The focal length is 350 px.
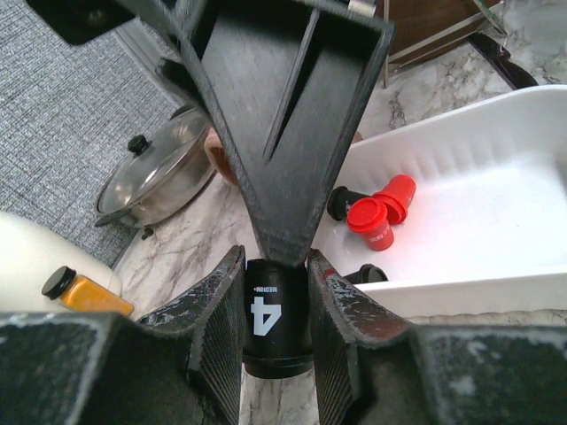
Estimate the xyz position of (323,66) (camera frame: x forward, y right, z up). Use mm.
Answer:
(112, 13, 47)

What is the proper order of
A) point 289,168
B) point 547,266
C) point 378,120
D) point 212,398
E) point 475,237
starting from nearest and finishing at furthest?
point 212,398 < point 289,168 < point 547,266 < point 475,237 < point 378,120

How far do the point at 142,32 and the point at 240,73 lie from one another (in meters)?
0.804

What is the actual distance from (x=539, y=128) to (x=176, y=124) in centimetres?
62.1

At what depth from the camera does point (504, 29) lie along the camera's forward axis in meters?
0.433

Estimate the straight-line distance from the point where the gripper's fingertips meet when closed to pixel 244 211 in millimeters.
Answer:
349

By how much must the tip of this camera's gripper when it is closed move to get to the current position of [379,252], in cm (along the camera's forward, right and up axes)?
(16.5, 9.4, -1.7)

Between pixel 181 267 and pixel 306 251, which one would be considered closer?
pixel 306 251

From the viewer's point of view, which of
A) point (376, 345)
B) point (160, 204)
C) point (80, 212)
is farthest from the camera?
point (80, 212)

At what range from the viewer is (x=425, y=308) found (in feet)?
0.773

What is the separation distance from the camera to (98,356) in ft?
0.124

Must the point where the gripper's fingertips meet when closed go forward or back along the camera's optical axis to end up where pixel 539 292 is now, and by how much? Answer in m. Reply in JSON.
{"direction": "forward", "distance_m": 0.040}

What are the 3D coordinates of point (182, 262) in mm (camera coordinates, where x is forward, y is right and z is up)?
(499, -146, -70)

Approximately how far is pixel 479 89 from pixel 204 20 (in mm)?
384

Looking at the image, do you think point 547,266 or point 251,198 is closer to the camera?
point 251,198

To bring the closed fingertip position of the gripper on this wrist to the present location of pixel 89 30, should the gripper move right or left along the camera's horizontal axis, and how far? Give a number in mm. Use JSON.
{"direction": "left", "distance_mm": 92}

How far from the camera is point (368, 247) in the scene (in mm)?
321

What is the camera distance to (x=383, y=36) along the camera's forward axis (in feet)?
0.329

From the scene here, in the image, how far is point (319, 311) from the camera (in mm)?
104

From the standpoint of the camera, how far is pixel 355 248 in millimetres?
336

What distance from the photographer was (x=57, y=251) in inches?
18.57

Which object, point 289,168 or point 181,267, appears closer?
point 289,168

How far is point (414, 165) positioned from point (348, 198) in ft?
0.227

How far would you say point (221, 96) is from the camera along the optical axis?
11.4 cm

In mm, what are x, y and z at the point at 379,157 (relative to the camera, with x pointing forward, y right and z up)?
(333, 93, 54)

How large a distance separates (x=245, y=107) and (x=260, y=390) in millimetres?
257

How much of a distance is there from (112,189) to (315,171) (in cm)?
65.4
